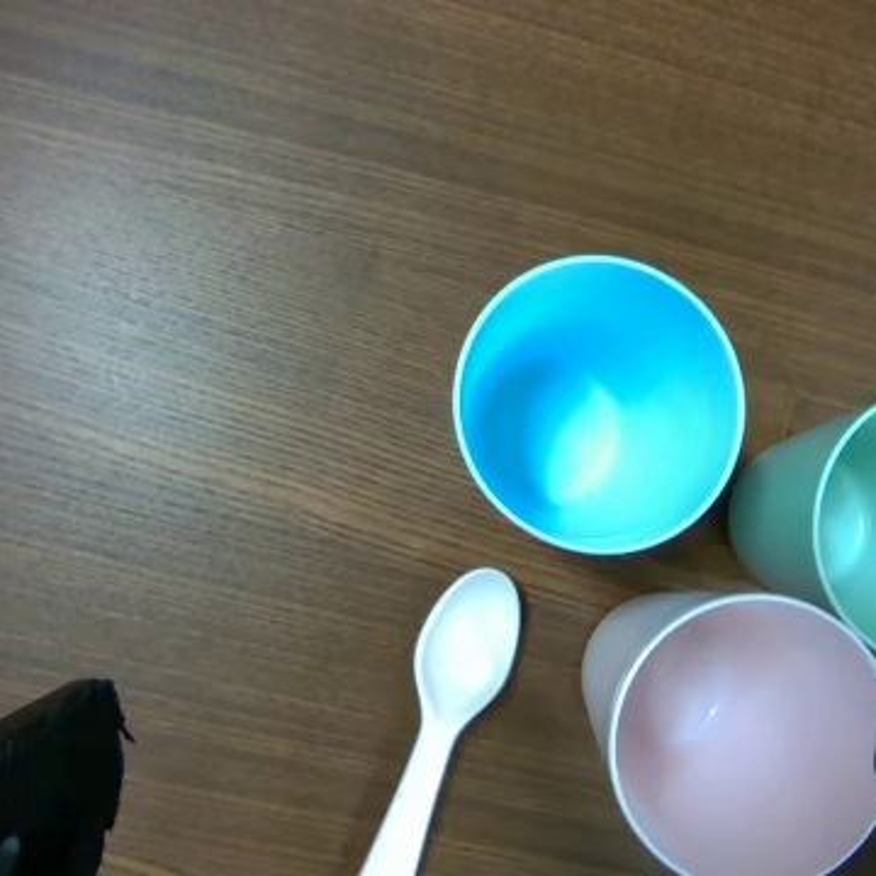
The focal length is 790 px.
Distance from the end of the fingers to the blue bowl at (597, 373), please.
19.5 centimeters

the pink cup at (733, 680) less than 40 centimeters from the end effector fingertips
yes

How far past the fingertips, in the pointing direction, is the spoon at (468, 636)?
14.1 centimeters

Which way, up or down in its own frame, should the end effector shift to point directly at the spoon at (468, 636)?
down

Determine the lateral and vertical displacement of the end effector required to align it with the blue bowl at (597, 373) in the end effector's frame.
3.3 centimeters right; 3.0 centimeters down

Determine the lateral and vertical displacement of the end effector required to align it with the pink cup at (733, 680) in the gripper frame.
7.4 centimeters right; 10.9 centimeters down

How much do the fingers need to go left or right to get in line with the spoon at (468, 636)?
1.2 centimeters left

